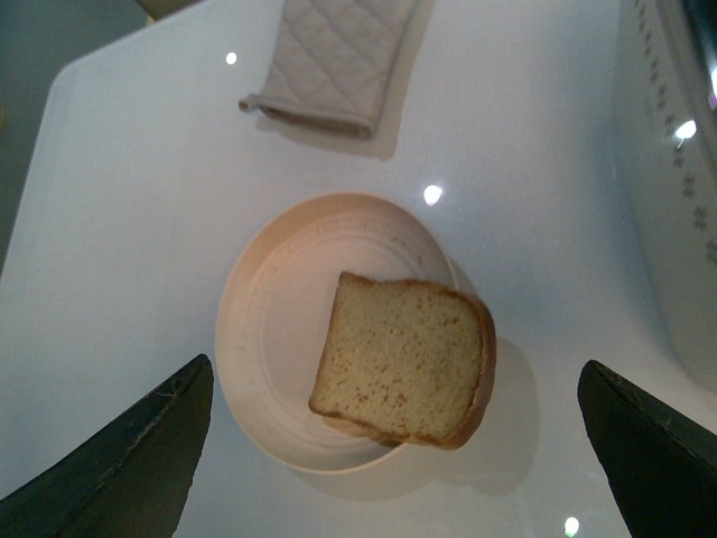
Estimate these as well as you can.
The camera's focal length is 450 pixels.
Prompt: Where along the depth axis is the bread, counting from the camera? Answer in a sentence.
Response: The distance between the lens and the bread is 30.1 centimetres.

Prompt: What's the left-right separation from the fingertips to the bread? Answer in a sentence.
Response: The lateral move that lines the hand up with the bread is 2.4 centimetres to the right.

